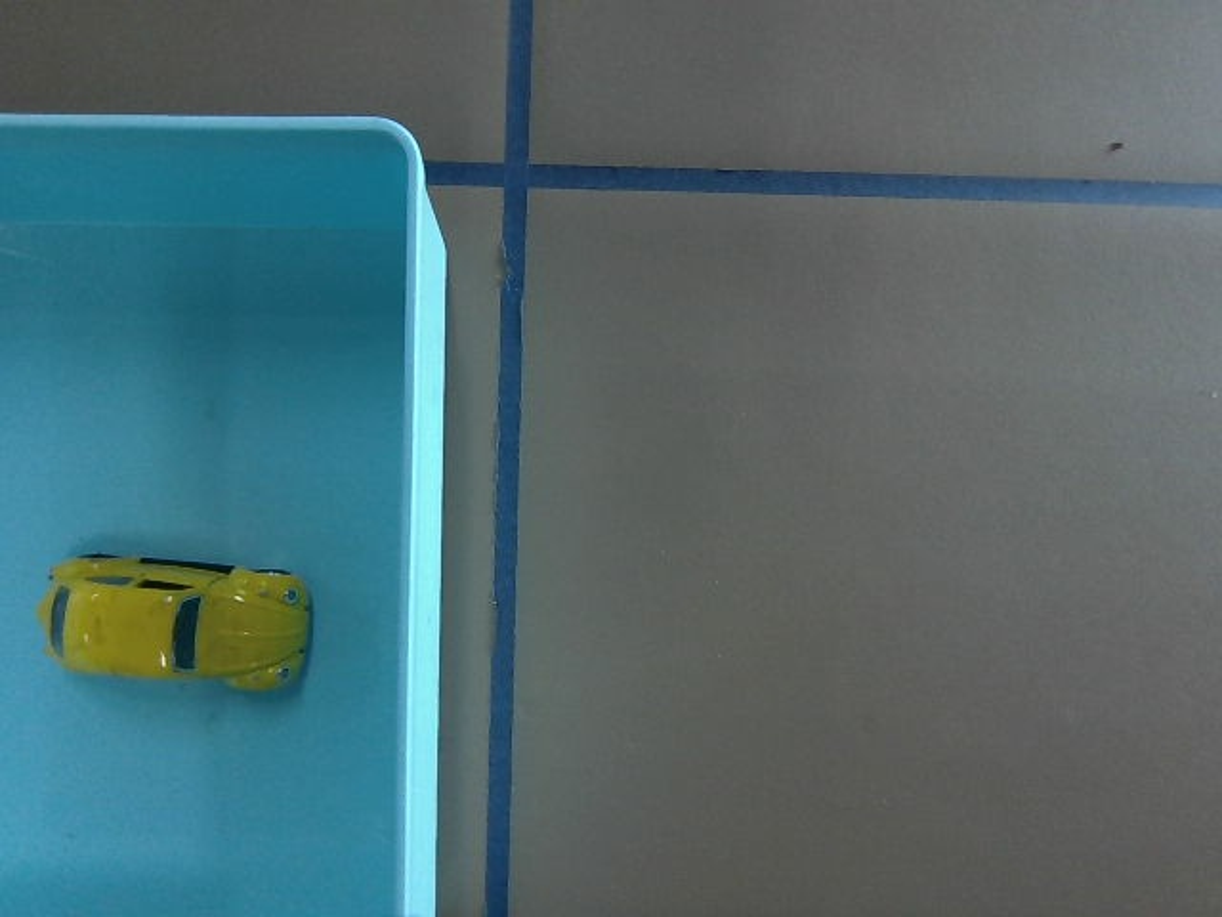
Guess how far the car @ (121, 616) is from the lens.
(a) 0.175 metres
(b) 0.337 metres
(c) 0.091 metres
(b) 0.337 metres
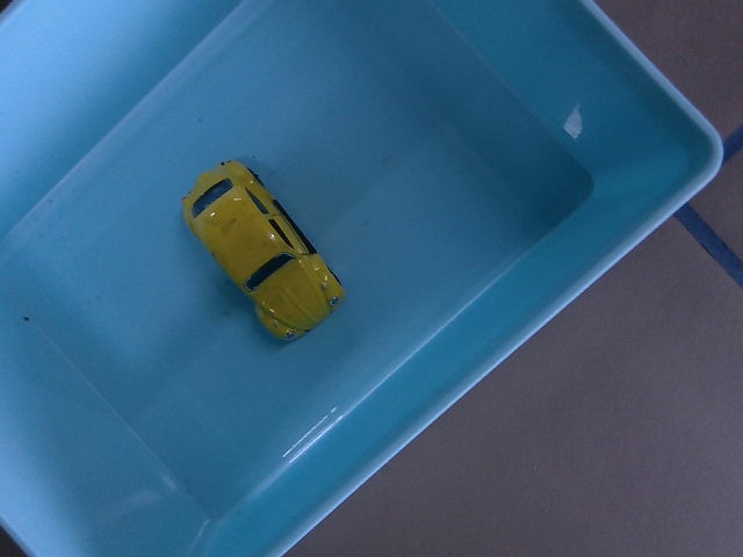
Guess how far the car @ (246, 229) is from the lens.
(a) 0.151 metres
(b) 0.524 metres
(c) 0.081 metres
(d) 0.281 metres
(d) 0.281 metres
